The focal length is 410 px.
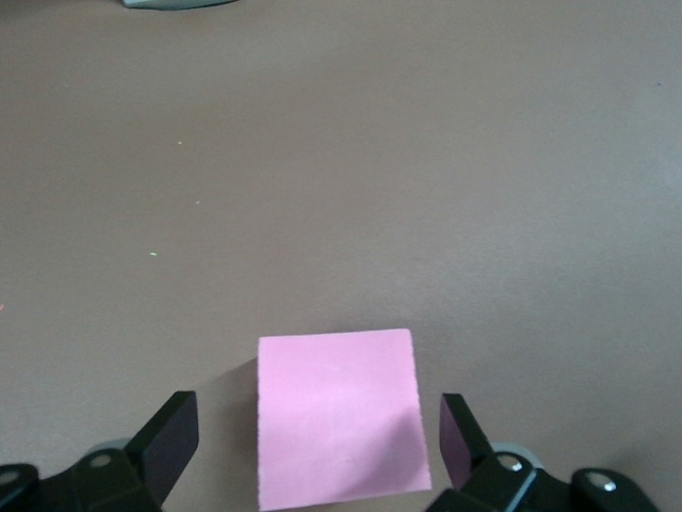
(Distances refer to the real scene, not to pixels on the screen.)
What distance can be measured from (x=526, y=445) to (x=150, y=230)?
0.764 feet

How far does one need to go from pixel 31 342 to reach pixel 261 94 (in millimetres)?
186

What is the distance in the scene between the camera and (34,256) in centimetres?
20.8

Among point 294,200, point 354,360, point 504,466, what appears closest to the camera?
point 504,466

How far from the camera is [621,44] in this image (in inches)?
13.25

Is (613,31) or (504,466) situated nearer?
(504,466)

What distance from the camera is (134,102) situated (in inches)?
9.62

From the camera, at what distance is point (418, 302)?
0.235 m

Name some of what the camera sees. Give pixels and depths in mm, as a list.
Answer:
- loose pink cube [339,417]: 152 mm

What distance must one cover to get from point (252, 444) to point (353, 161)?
169 millimetres

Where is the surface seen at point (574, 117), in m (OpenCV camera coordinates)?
(0.170, -0.105, 0.301)

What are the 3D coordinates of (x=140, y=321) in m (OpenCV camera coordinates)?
(-0.103, 0.031, 0.207)

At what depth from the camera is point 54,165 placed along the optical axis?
0.736 ft

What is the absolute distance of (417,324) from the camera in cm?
23.1

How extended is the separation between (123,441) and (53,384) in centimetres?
4.4

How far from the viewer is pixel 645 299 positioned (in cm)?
26.2

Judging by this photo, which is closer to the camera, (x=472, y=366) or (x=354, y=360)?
(x=354, y=360)

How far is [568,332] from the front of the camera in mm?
245
